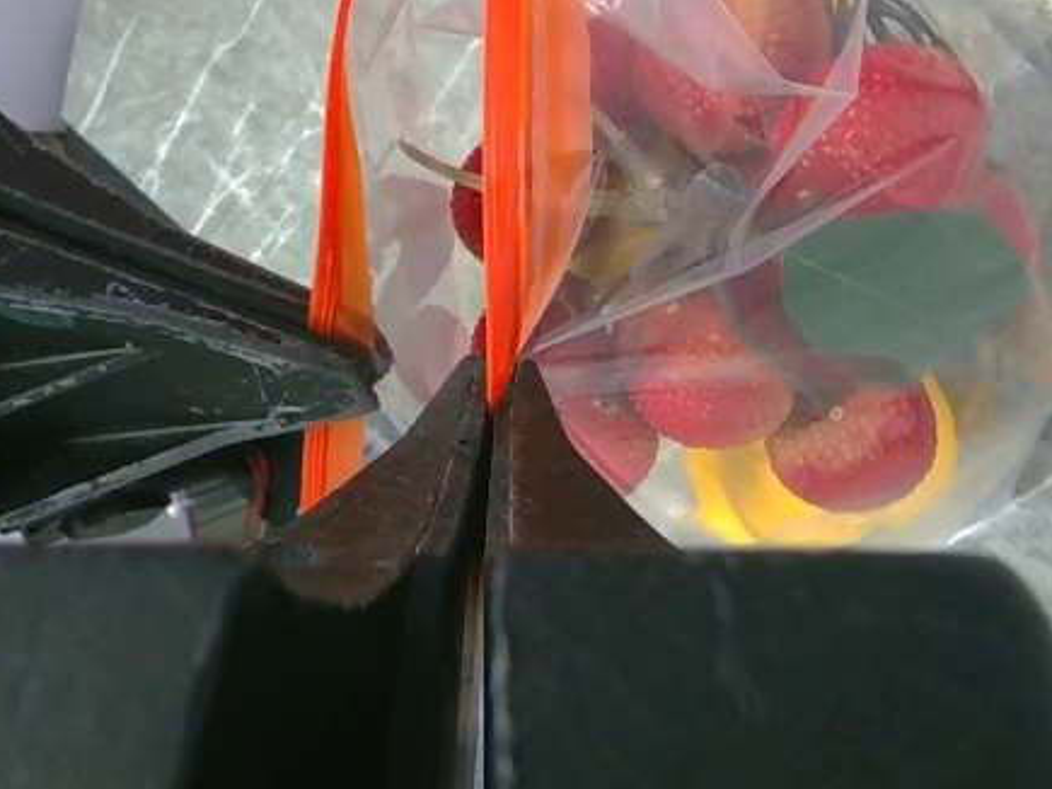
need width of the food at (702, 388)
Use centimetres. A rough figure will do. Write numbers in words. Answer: three centimetres
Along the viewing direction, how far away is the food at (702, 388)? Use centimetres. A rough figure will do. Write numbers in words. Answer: twenty centimetres
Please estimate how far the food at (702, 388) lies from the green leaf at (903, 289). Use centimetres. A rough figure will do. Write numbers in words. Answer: six centimetres
